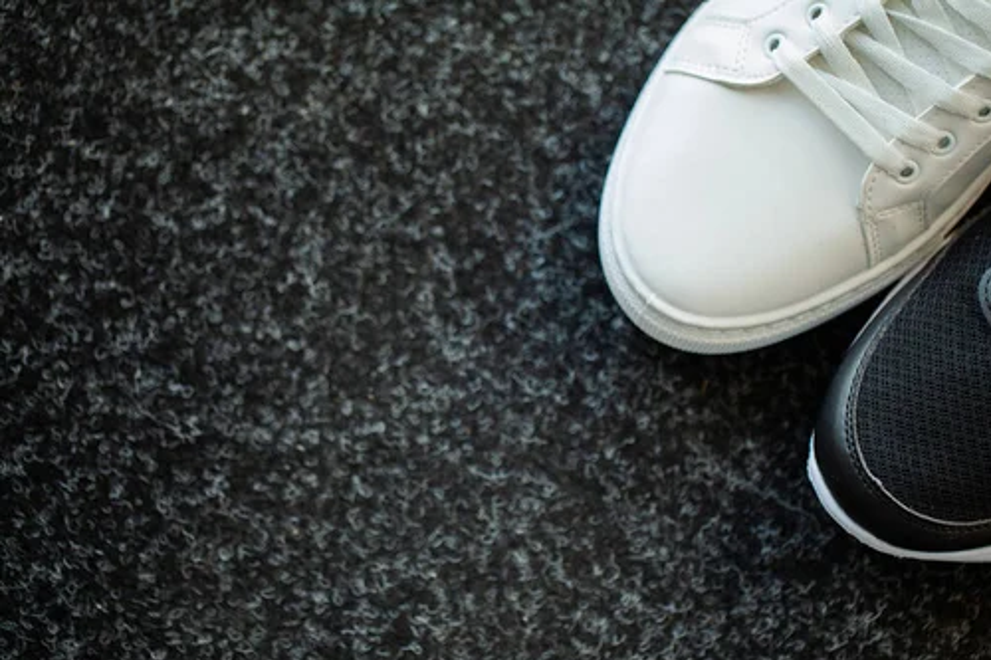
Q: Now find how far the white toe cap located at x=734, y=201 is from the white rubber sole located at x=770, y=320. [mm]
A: 38
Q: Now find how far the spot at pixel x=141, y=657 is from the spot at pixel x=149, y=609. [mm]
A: 15
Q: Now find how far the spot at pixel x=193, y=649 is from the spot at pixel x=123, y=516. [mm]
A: 47
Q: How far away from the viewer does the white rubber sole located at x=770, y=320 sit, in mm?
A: 527
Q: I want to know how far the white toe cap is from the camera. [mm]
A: 519
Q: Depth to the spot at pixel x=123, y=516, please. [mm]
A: 550
